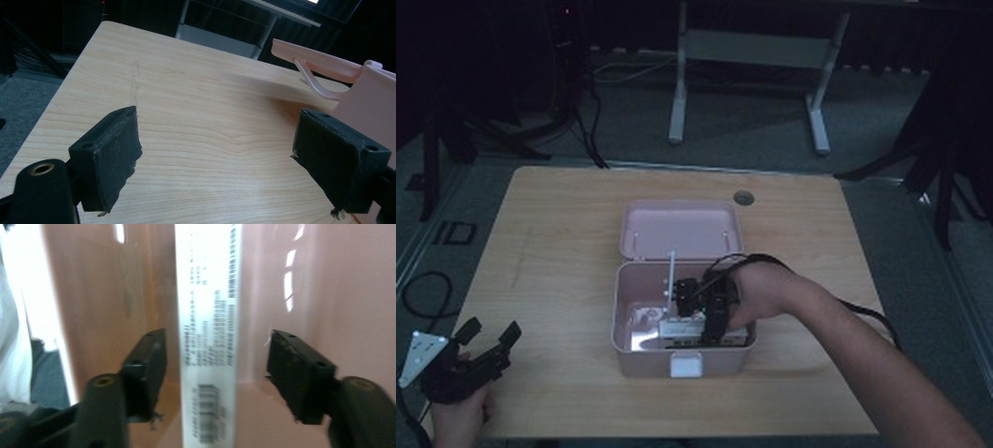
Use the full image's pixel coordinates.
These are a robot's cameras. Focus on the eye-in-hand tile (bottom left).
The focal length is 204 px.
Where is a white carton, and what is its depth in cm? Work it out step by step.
Position in the image: (208, 340)
Edge pixels: (179, 336), (237, 336)
Span in the image = 237 - 179 = 58 px
True span ≈ 2.3 cm
Distance from the camera = focal length · true span / span in the image = 204 · 2.3 / 58 = 8.1 cm
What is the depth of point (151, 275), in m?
0.180
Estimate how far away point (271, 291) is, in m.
0.184
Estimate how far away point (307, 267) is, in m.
0.179
